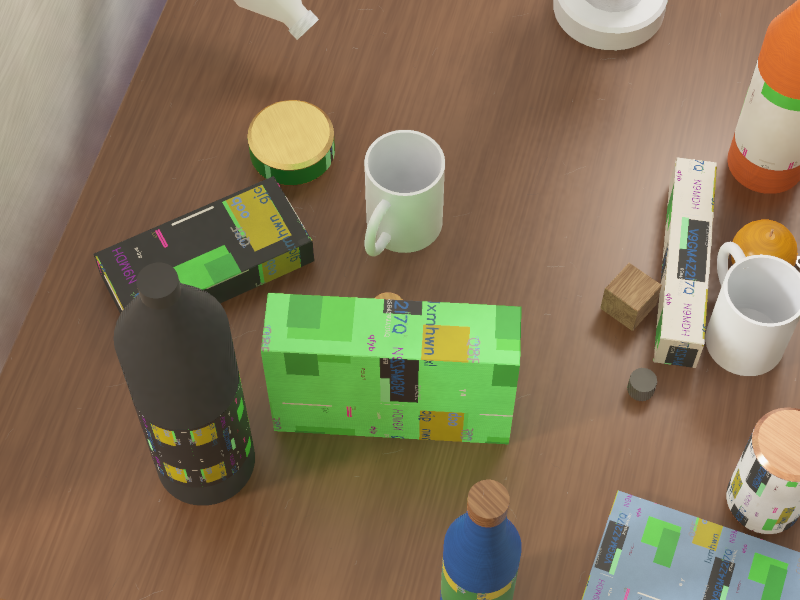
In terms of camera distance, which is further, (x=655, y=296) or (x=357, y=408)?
(x=655, y=296)

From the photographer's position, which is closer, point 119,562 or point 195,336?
point 195,336

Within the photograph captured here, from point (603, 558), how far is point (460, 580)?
0.594ft

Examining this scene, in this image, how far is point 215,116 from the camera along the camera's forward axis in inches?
60.93

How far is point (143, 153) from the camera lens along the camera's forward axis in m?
1.525

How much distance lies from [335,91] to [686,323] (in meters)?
0.444

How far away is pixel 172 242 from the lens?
1427 millimetres

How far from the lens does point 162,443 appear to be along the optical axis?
1.233m

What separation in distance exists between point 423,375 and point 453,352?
1.47 inches

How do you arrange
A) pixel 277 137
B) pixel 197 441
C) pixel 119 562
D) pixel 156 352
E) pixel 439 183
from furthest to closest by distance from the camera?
pixel 277 137, pixel 439 183, pixel 119 562, pixel 197 441, pixel 156 352

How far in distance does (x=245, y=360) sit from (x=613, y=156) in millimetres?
424

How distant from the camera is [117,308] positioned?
4.702ft

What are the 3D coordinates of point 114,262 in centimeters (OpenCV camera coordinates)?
(-26.6, -3.5, 141.6)

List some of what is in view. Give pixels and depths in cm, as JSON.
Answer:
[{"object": "mug", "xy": [403, 173], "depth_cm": 147.4}, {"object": "cube", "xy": [630, 296], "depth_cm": 139.7}]

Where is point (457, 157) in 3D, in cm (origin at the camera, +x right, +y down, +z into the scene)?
(5.7, -14.2, 152.2)

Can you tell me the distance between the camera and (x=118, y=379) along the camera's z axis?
1.397m

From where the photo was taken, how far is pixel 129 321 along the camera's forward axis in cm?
112.5

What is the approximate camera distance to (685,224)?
4.678 feet
